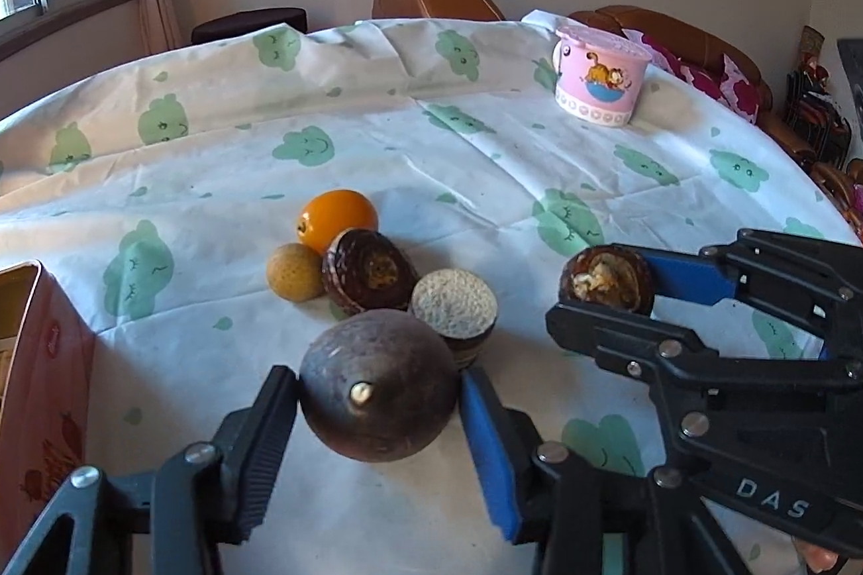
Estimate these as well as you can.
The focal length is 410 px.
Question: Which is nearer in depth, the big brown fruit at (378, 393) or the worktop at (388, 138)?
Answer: big brown fruit

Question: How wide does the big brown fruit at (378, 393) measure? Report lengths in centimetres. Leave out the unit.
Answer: 4.5

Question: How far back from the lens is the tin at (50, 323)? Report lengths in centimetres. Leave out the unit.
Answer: 12.2

